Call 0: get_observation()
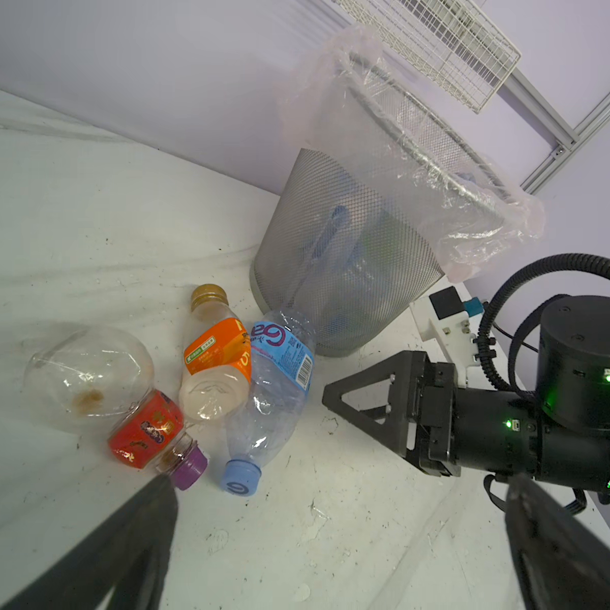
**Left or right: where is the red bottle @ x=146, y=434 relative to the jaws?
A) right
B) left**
B

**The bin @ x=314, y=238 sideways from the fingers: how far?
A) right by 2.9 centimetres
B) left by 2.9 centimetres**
B

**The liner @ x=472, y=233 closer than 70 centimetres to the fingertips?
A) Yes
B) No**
A

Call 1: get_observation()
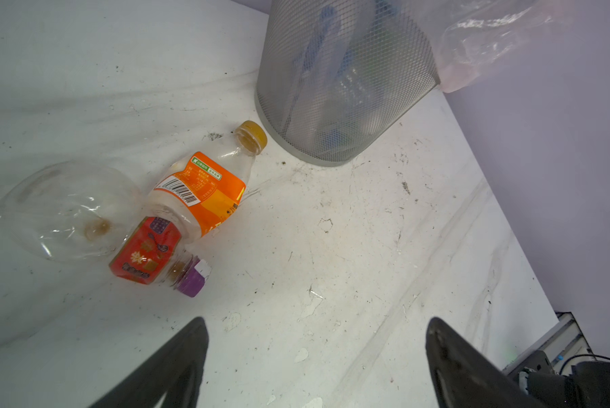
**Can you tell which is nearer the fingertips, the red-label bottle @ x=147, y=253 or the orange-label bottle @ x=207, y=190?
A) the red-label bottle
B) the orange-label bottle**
A

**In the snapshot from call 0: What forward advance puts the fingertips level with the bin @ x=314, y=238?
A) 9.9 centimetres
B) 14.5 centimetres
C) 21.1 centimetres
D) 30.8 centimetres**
D

